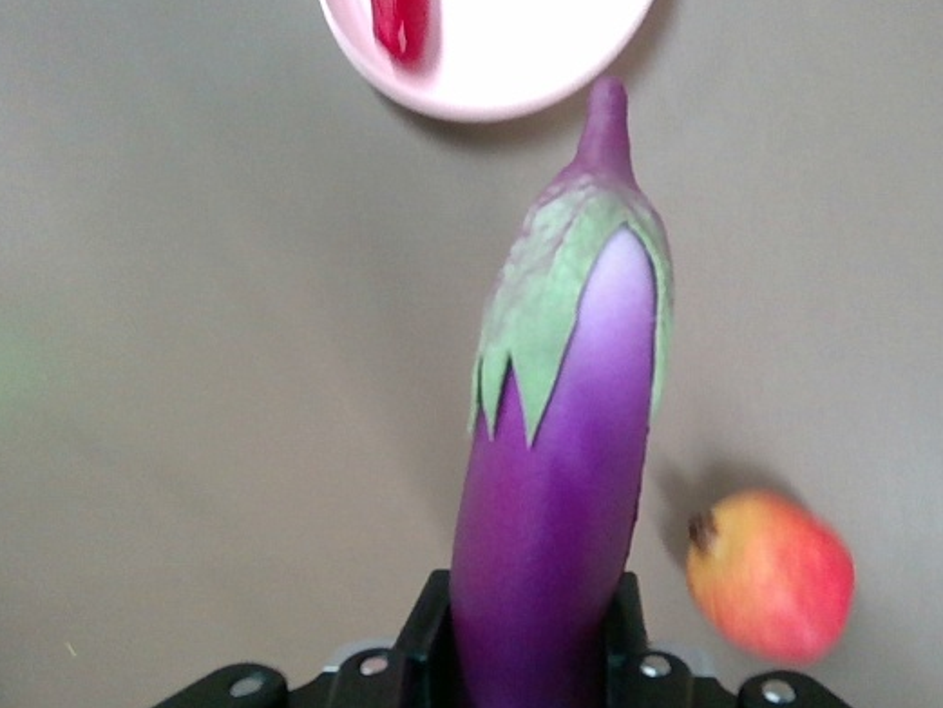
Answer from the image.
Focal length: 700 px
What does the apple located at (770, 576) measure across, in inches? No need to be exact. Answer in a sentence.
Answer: My estimate is 3 inches.
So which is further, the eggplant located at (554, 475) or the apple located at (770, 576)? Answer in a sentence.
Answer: The apple is deeper.
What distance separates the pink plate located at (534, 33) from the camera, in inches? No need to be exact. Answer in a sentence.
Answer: The pink plate located at (534, 33) sits about 15 inches away.
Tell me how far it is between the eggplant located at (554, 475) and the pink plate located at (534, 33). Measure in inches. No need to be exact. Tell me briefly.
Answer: Approximately 13 inches.
